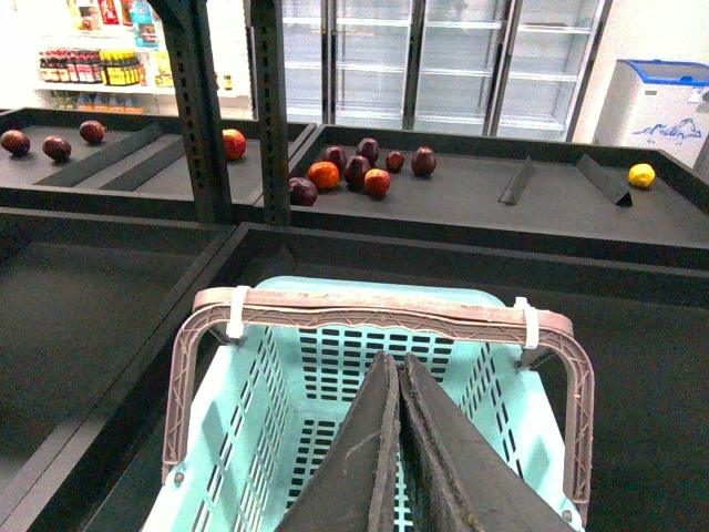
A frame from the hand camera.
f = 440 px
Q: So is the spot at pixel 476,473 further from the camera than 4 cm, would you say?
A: yes
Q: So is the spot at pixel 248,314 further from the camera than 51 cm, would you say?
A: no
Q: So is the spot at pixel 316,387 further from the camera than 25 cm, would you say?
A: yes
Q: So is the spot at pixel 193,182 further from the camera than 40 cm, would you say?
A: yes
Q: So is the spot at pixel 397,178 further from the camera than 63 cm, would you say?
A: yes
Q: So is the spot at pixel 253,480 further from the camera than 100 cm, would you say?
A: no
